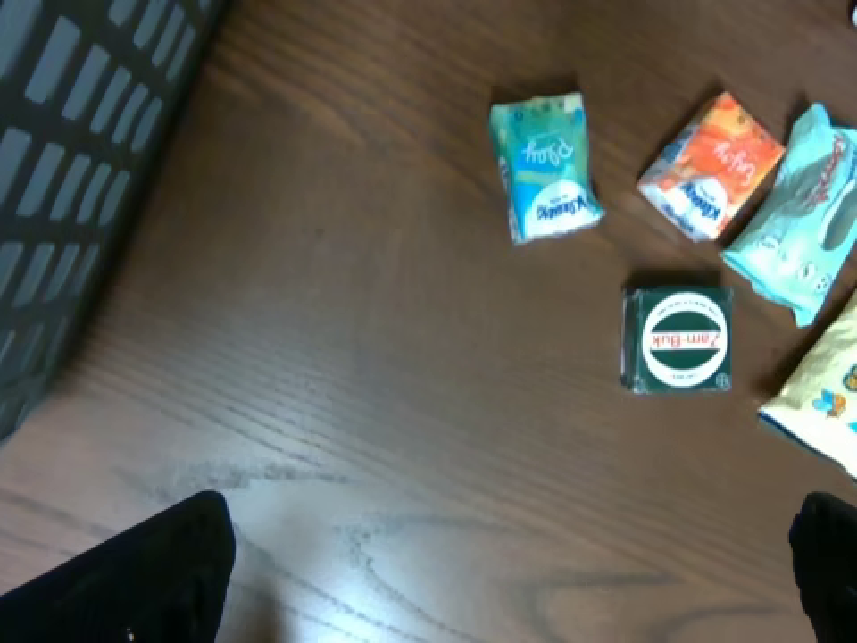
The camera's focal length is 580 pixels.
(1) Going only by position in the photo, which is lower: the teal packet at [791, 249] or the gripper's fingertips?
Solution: The gripper's fingertips are lower in the photo.
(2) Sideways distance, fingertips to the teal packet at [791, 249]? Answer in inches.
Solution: 7 in right, more or less.
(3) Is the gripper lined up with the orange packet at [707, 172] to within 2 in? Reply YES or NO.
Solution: NO
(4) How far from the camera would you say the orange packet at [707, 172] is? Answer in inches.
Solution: 13 in.
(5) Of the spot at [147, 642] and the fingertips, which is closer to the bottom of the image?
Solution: The spot at [147, 642] is closer to the bottom edge than the fingertips.
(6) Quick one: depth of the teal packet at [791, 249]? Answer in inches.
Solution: That's 13 in.
